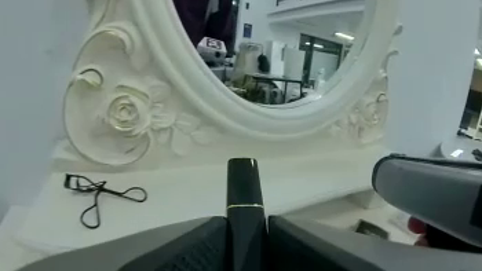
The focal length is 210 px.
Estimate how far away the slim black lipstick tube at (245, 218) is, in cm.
10.8
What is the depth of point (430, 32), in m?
0.53
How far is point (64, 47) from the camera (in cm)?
22.3
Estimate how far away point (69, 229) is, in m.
0.16
